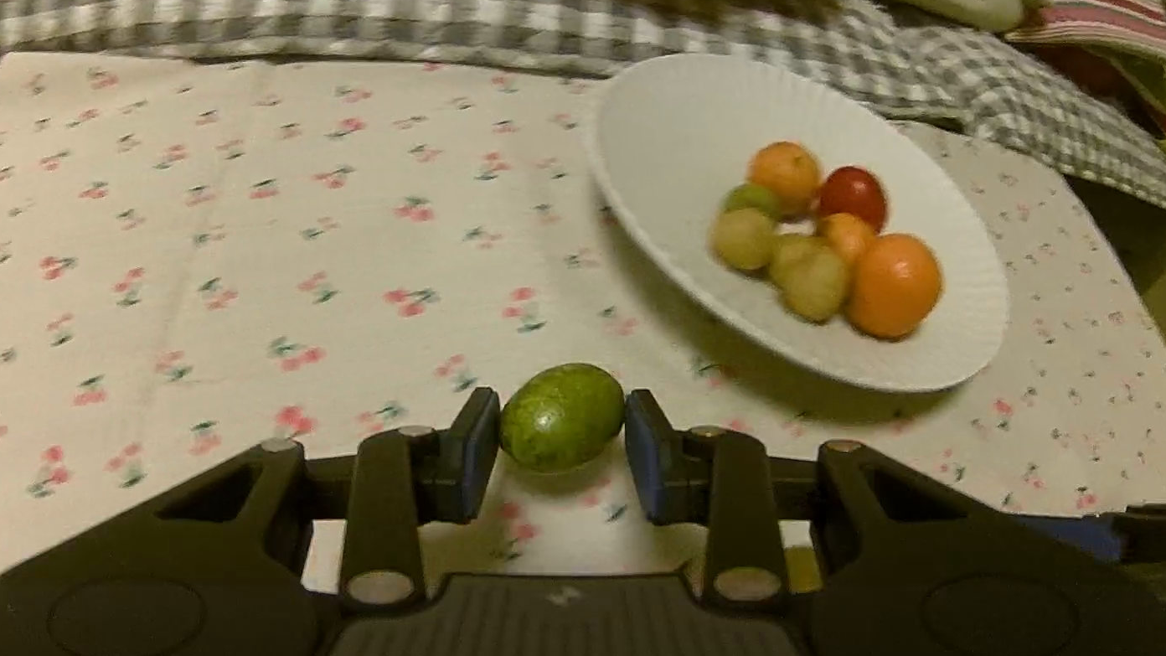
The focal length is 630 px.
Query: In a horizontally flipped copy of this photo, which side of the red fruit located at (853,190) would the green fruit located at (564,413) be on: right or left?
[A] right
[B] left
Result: [A] right
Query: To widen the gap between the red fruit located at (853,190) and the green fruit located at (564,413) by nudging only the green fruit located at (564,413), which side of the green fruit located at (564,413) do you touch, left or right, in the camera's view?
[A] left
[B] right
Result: [B] right
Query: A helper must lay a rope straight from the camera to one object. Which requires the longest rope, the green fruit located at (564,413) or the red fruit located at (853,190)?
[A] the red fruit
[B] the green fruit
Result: [A] the red fruit
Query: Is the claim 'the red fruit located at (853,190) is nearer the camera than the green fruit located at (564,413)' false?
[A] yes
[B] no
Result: [A] yes
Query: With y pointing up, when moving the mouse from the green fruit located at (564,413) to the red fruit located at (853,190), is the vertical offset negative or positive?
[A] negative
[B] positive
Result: [B] positive
